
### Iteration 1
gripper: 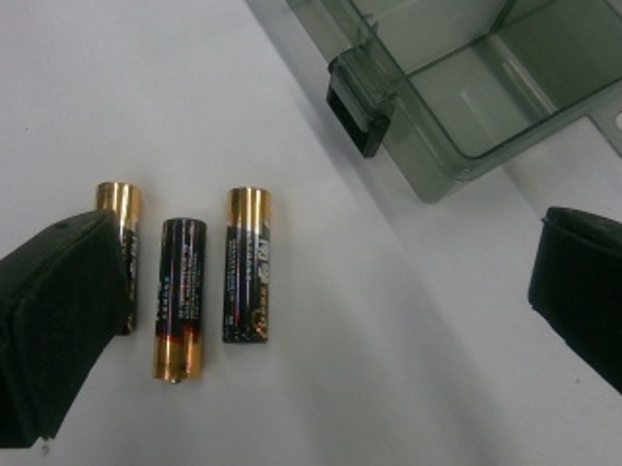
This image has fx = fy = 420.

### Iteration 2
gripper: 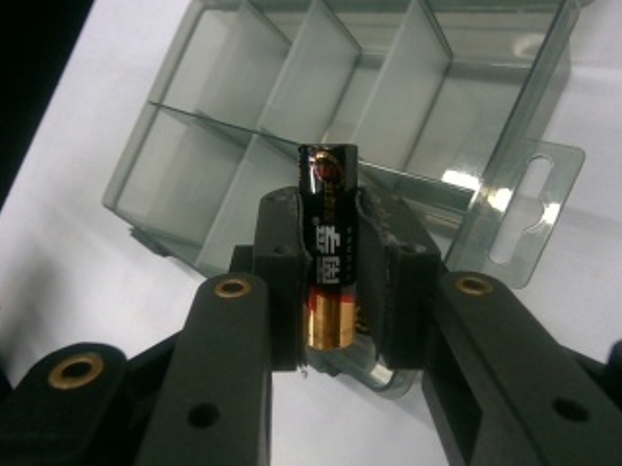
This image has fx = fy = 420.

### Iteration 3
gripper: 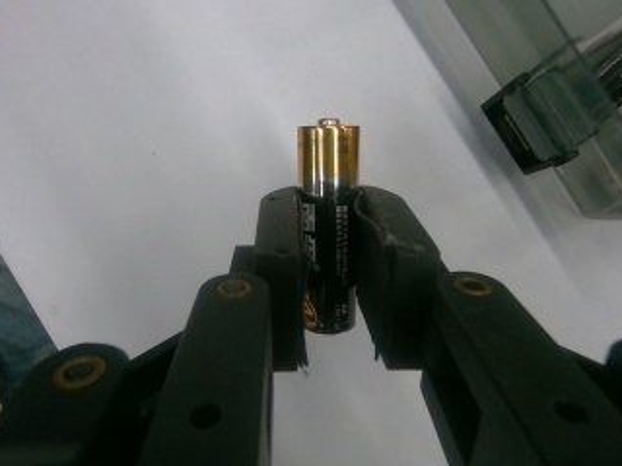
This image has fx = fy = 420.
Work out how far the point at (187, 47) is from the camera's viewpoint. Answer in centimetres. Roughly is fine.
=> 14 centimeters
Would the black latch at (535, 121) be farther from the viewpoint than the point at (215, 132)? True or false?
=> false
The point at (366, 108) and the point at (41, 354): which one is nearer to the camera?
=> the point at (366, 108)
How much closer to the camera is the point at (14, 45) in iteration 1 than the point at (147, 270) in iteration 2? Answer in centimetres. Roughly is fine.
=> 11 centimeters
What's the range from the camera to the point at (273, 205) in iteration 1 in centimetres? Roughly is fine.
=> 15 centimeters
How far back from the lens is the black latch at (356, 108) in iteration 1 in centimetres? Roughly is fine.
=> 13 centimeters
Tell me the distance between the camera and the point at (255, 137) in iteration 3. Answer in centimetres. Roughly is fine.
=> 14 centimeters
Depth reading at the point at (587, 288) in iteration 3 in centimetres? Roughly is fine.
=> 14 centimeters
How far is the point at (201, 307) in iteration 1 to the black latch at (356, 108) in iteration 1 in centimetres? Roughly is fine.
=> 8 centimeters
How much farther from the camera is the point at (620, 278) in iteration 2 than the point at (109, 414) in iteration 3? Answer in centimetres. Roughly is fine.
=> 8 centimeters
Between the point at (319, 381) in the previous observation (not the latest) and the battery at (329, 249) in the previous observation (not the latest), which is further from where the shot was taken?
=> the point at (319, 381) in the previous observation (not the latest)
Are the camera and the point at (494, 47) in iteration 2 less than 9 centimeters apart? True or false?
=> false
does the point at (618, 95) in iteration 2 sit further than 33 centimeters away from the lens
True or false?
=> false
